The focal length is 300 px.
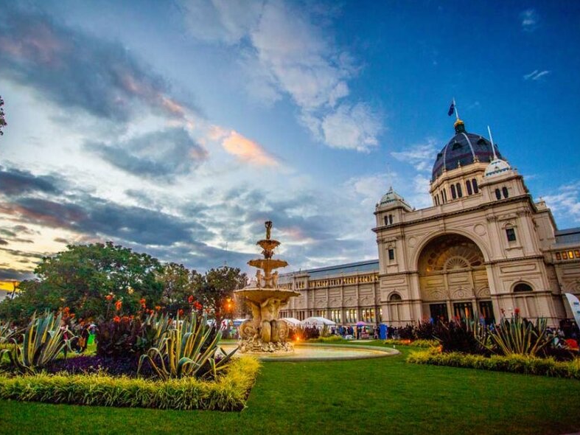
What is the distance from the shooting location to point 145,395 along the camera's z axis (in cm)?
583

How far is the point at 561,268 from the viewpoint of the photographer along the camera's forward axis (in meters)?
34.8

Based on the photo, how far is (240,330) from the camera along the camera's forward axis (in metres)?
15.2

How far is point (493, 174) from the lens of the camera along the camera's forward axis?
38.1 metres

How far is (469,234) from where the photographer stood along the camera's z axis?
123ft

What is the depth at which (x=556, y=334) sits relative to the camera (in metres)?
13.1

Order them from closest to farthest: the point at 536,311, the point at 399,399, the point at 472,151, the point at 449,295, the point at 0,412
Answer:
the point at 0,412 < the point at 399,399 < the point at 536,311 < the point at 449,295 < the point at 472,151

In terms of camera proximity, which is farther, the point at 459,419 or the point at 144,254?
the point at 144,254

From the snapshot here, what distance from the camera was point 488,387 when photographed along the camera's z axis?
7.74 metres

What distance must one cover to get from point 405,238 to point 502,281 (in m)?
12.0

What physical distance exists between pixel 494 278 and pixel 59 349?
39.6 metres

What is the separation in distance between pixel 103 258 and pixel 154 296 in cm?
764

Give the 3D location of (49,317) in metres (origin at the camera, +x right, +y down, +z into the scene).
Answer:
(-6.83, 2.83, 8.22)

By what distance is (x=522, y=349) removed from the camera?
10.9 meters

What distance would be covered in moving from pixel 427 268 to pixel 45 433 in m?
44.1

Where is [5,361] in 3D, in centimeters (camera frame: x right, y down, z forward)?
(-829, 419, 841)

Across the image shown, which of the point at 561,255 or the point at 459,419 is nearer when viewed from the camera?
the point at 459,419

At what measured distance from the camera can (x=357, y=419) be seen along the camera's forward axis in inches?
205

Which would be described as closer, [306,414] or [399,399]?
[306,414]

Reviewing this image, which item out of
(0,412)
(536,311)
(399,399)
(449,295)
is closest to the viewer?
(0,412)

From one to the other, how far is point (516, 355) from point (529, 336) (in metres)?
1.10

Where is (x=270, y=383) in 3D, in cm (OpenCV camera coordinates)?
(-55, 443, 795)

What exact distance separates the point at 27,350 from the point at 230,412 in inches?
238
